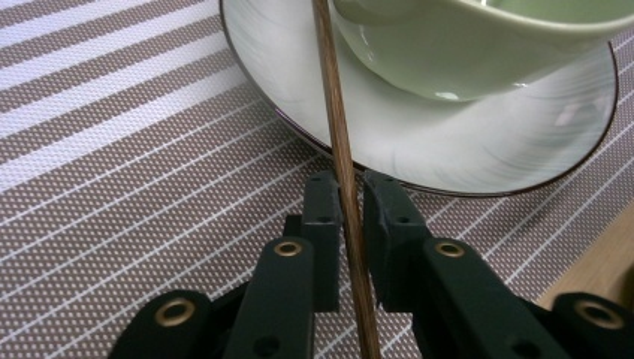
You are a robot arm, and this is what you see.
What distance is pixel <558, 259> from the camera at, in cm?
14.1 centimetres
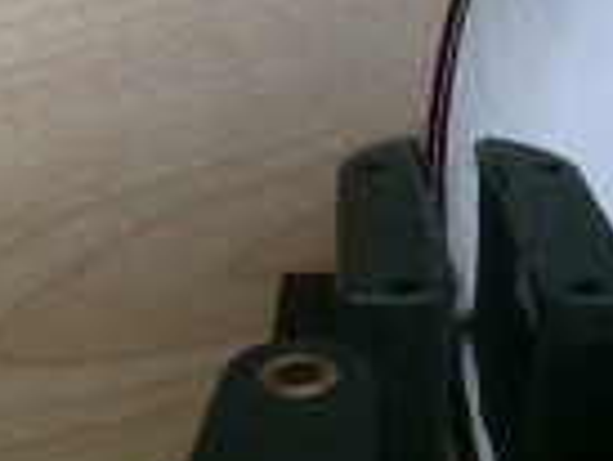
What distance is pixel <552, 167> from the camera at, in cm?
10.7 centimetres
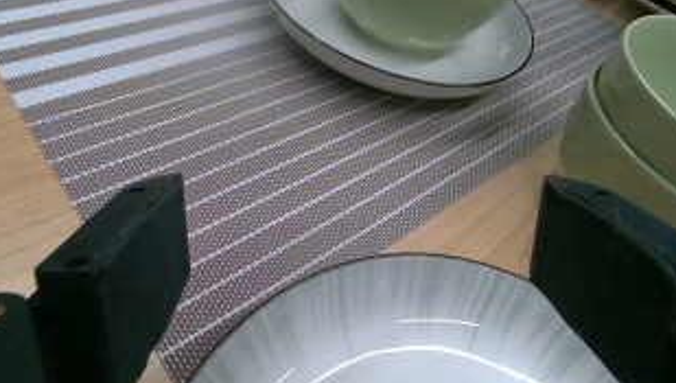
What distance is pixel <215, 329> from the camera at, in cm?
17.7 centimetres
